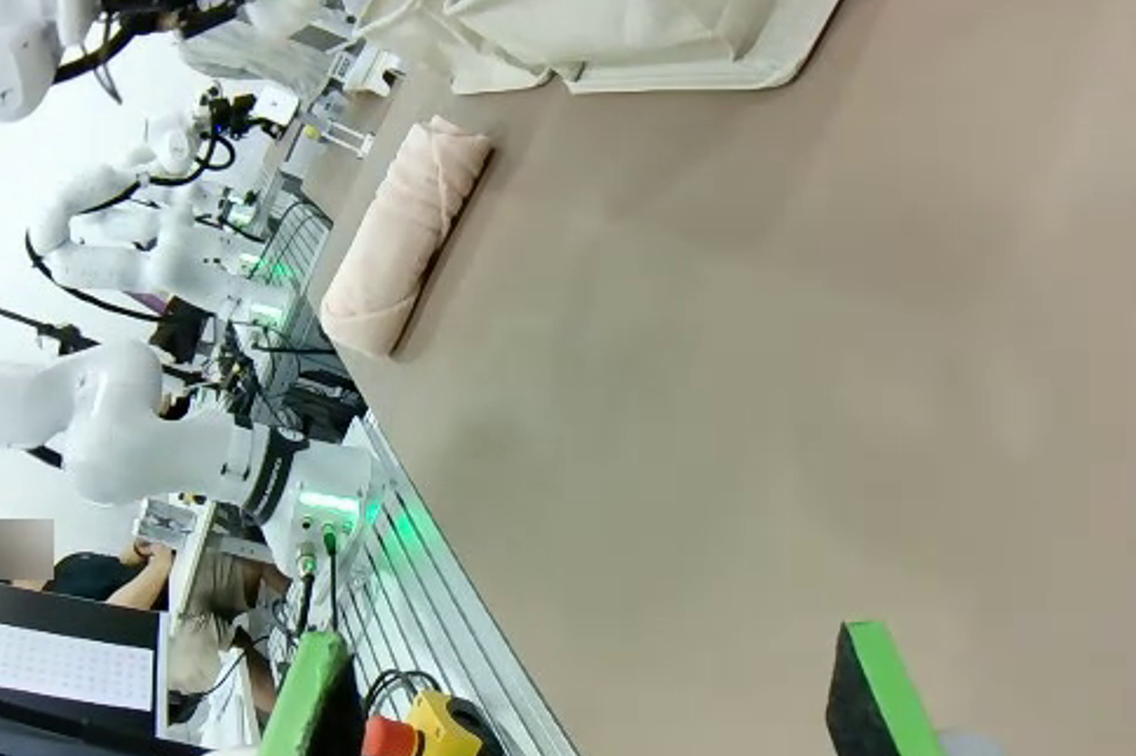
Can you tell how far the towel is from the camera in cm? Don't use digits.
Answer: seventy-one centimetres
What's the end-to-end length of the towel in cm? Don't use digits.
Answer: twenty-one centimetres
